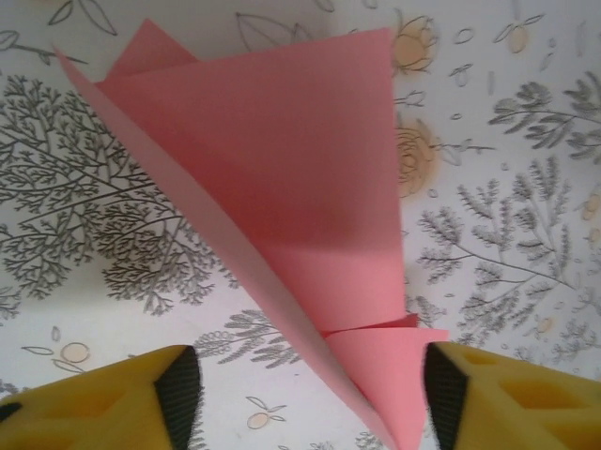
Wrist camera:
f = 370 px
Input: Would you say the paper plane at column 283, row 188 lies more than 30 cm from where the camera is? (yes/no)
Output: no
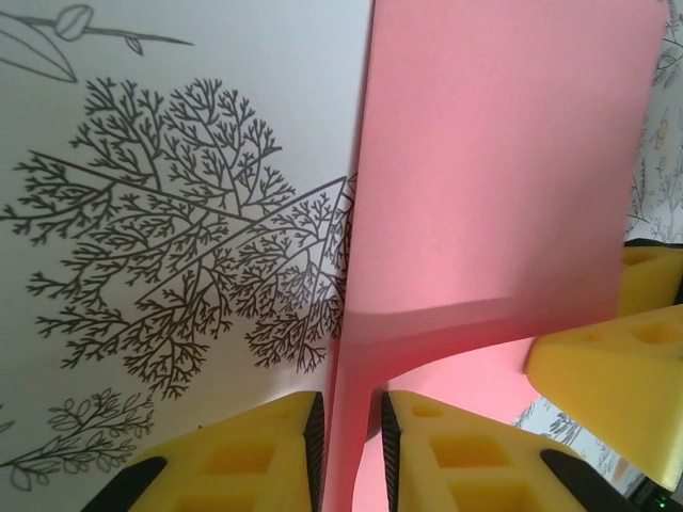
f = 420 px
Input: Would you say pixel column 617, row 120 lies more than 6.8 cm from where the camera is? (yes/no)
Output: yes
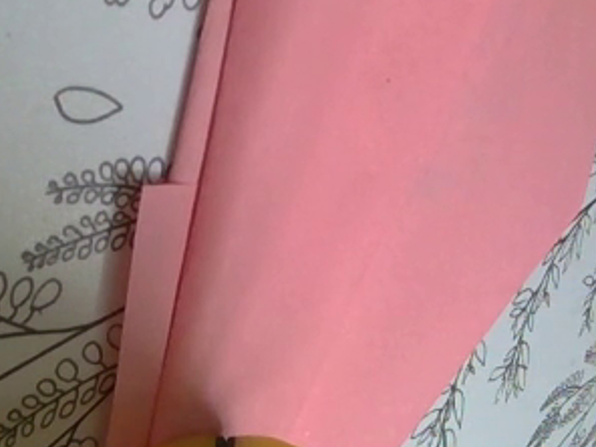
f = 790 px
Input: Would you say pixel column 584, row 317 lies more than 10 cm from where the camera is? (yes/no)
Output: yes
